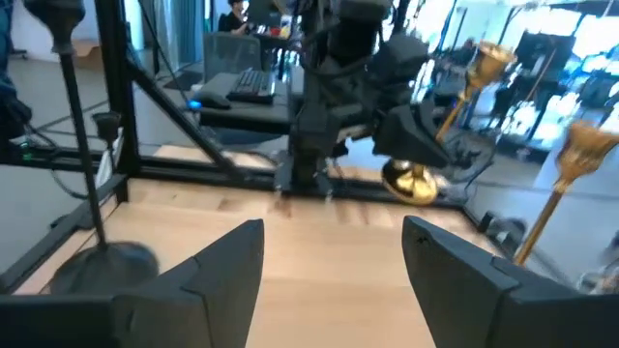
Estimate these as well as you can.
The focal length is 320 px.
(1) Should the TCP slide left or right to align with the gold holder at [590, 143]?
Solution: The gold holder at [590, 143] is positioned to the gripper's right.
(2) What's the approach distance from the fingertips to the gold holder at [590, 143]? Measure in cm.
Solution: Looking down the gripper's axis, the fingertips are behind the gold holder at [590, 143] by 9.5 cm.
